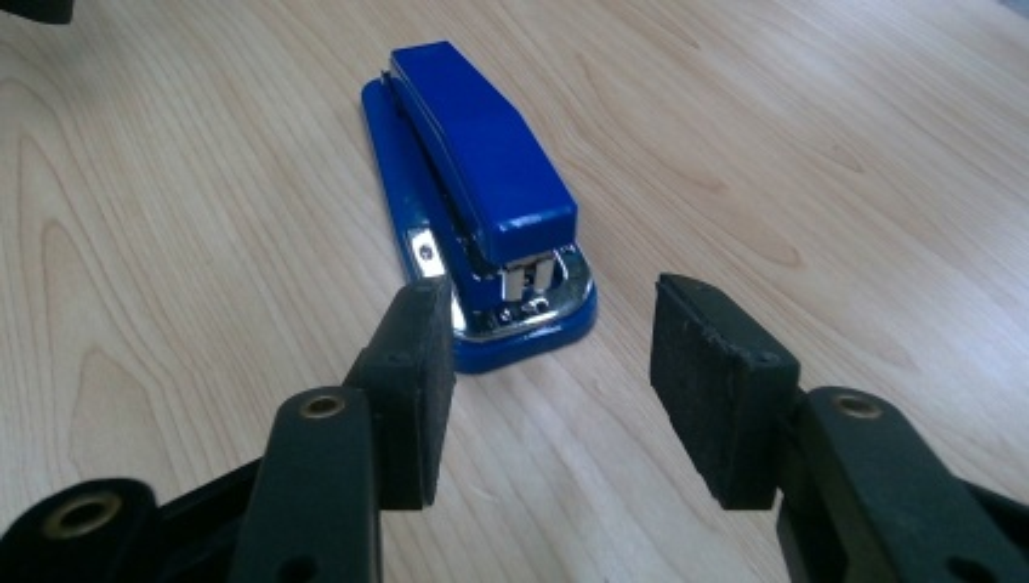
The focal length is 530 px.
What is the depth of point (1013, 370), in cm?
18.0
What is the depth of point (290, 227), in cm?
19.2
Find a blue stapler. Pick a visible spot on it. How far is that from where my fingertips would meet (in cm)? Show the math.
Where the fingertips would meet: pixel (555, 321), depth ≈ 11.2 cm
Blue stapler: pixel (484, 210), depth ≈ 12.6 cm
Forward = object depth - fingertip depth = 12.6 - 11.2 = 1.4 cm
Right of the fingertips ≈ -1.6 cm
Down from the fingertips ≈ -2.6 cm
Distance = sqrt(forward^2 + right^2 + down^2) = sqrt(1.4^2 + (-1.6)^2 + (-2.6)^2) = 3.4 cm
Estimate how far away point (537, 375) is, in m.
0.17
